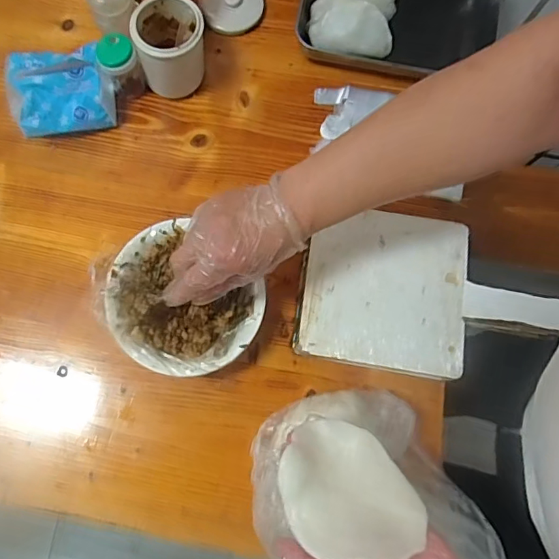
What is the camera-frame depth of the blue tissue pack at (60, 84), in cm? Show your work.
Opposite edges: (7, 98), (114, 86)
Physical size across the view ~ 13.7 cm
Size in pixels = sqrt((114 - 7)**2 + (98 - 86)**2) = 108 px
Focal length ~ 490 px
Depth = focal length * physical size / size in pixels = 490 * 13.7 / 108 = 62.2 cm
